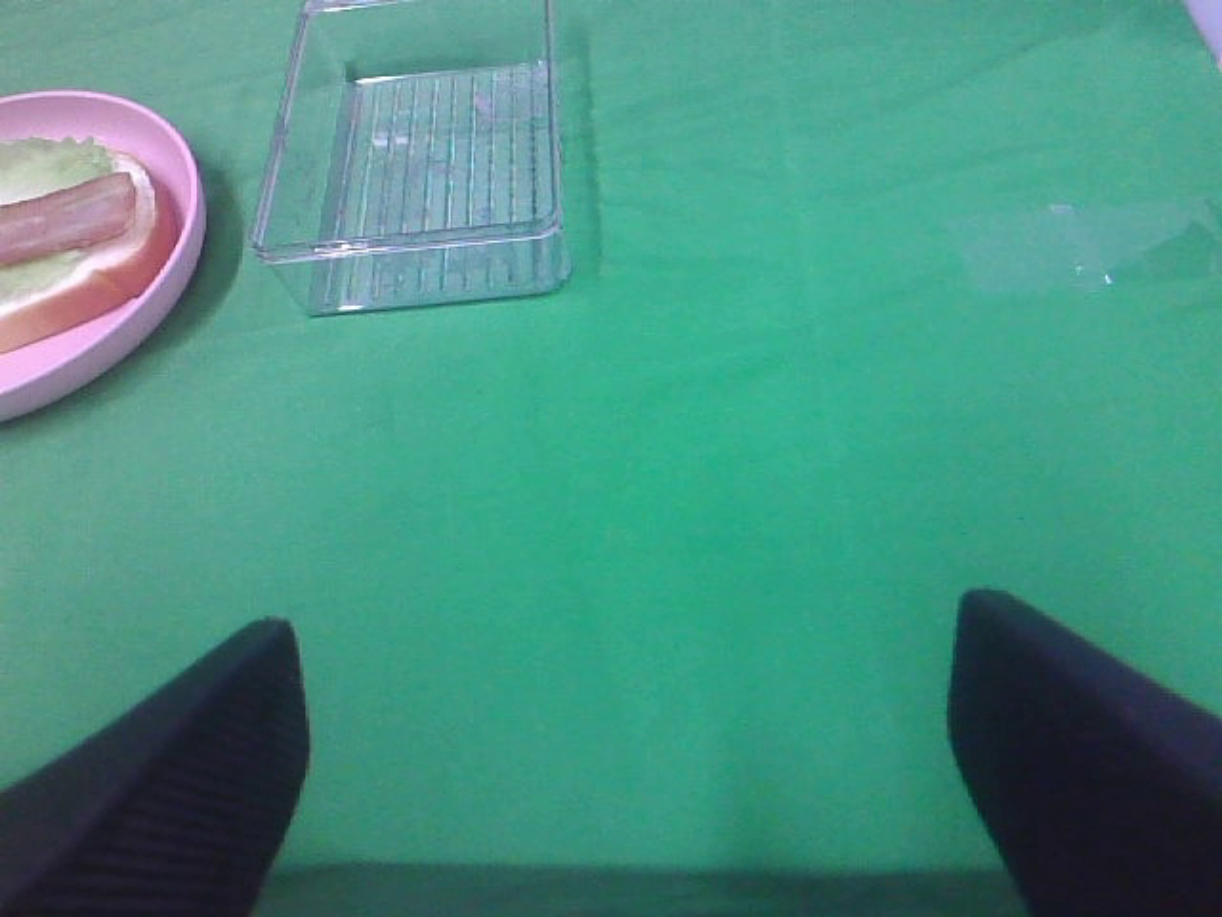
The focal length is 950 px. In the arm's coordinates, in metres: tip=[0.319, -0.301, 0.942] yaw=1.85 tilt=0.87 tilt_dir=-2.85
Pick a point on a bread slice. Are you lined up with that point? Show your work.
Bread slice: pixel (111, 272)
Spot straight below the gripper: (608, 842)
Error right in the picture: about -0.225 m
Error up in the picture: about 0.242 m
Picture right, in the arm's axes = (cos(yaw), sin(yaw)) = (cos(1.85), sin(1.85)) = (-0.276, 0.961)
Picture up, in the arm's axes = (-sin(yaw), cos(yaw)) = (-0.961, -0.276)
Move = error right * picture right + error up * picture up = -0.225 * (-0.276, 0.961) + 0.242 * (-0.961, -0.276) = (-0.170, -0.283) m
New position = tip + move = (0.319, -0.301) + (-0.170, -0.283) = (0.149, -0.584) m
Distance to move = sqrt((-0.170)^2 + (-0.283)^2) = 0.330 m
Lined up (within 0.02 m)? 0.330 >= 0.02, so no
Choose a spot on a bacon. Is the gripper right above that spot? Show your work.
Bacon: pixel (83, 214)
Spot straight below the gripper: (608, 842)
Error right in the picture: about -0.243 m
Error up in the picture: about 0.270 m
Picture right, in the arm's axes = (cos(yaw), sin(yaw)) = (cos(1.85), sin(1.85)) = (-0.276, 0.961)
Picture up, in the arm's axes = (-sin(yaw), cos(yaw)) = (-0.961, -0.276)
Move = error right * picture right + error up * picture up = -0.243 * (-0.276, 0.961) + 0.270 * (-0.961, -0.276) = (-0.192, -0.308) m
New position = tip + move = (0.319, -0.301) + (-0.192, -0.308) = (0.127, -0.609) m
Distance to move = sqrt((-0.192)^2 + (-0.308)^2) = 0.363 m
Lined up (within 0.02 m)? 0.363 >= 0.02, so no
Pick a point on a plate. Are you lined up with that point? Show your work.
Plate: pixel (65, 362)
Spot straight below the gripper: (608, 842)
Error right in the picture: about -0.224 m
Error up in the picture: about 0.186 m
Picture right, in the arm's axes = (cos(yaw), sin(yaw)) = (cos(1.85), sin(1.85)) = (-0.276, 0.961)
Picture up, in the arm's axes = (-sin(yaw), cos(yaw)) = (-0.961, -0.276)
Move = error right * picture right + error up * picture up = -0.224 * (-0.276, 0.961) + 0.186 * (-0.961, -0.276) = (-0.117, -0.267) m
New position = tip + move = (0.319, -0.301) + (-0.117, -0.267) = (0.202, -0.568) m
Distance to move = sqrt((-0.117)^2 + (-0.267)^2) = 0.292 m
Lined up (within 0.02 m)? 0.292 >= 0.02, so no
